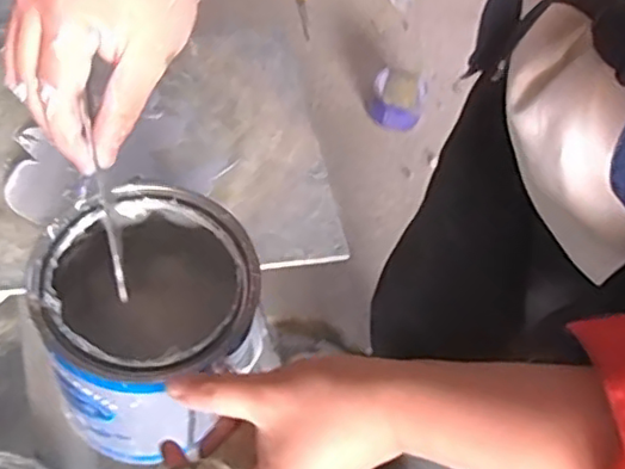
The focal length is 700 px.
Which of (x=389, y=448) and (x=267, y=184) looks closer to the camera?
(x=389, y=448)

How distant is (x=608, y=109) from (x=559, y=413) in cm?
14.9

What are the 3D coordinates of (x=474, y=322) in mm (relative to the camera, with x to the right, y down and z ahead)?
(174, 98, 808)

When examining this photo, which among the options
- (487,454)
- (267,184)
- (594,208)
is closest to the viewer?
(487,454)

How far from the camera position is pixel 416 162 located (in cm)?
176.6

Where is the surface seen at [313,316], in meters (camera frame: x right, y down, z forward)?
(-0.006, 0.168, 1.453)

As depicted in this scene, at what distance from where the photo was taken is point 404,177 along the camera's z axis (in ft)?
5.68

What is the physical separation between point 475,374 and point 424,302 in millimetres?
509

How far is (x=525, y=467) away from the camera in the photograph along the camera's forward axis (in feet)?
1.11

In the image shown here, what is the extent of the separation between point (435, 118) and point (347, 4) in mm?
598

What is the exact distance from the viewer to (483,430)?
340 mm

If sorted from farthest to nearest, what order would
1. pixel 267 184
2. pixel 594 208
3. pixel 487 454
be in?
1. pixel 267 184
2. pixel 594 208
3. pixel 487 454

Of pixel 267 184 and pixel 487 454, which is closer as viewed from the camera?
pixel 487 454

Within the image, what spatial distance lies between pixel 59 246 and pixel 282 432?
21.7 centimetres

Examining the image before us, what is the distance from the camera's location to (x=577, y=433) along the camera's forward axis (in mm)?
328

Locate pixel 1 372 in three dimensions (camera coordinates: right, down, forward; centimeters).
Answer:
(-59.0, 26.2, 127.2)

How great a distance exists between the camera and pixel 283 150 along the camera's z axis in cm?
74.5

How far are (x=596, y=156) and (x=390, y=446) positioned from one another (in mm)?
182

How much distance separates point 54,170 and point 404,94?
1.21 metres

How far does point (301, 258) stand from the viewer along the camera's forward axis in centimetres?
66.8

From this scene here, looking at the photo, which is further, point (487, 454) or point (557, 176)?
point (557, 176)

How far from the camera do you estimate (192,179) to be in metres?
0.70

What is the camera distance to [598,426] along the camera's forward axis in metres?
0.33
